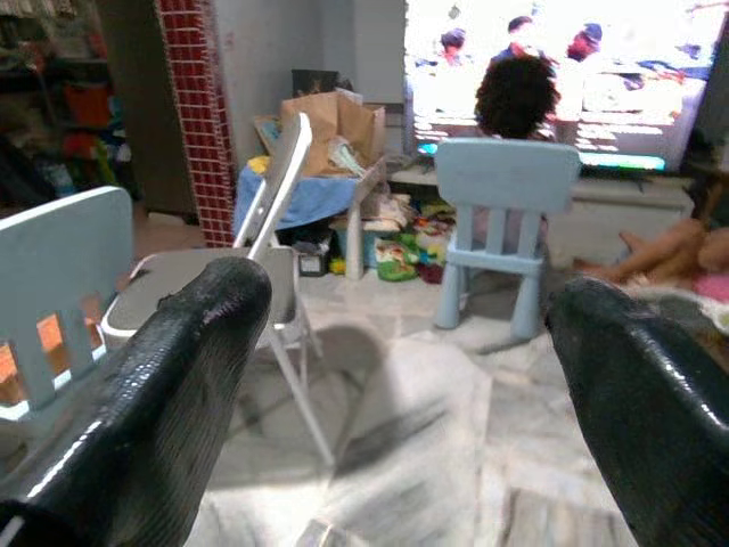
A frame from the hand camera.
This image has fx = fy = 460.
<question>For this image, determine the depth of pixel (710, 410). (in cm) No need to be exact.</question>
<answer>6 centimeters, roughly.</answer>
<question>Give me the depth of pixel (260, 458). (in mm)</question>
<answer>1025 millimeters from the camera.</answer>
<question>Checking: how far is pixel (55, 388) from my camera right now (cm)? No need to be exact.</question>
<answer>Estimated at 83 centimeters.</answer>
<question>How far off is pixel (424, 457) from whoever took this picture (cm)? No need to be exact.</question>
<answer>I'd say 103 centimeters.</answer>
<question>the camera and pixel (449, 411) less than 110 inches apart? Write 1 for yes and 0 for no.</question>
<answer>1</answer>
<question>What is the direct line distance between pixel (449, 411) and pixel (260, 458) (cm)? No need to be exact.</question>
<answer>Roughly 46 centimeters in a straight line.</answer>
